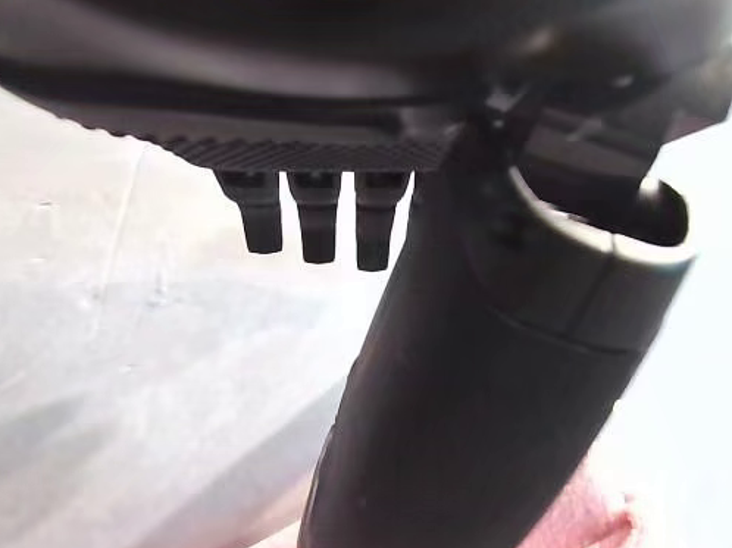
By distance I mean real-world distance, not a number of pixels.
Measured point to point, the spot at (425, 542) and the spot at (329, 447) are 2.8 cm apart.
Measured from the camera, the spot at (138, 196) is 22.8 cm away.
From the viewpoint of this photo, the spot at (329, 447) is 9.8 cm away.
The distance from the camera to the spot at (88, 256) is 21.8 cm.
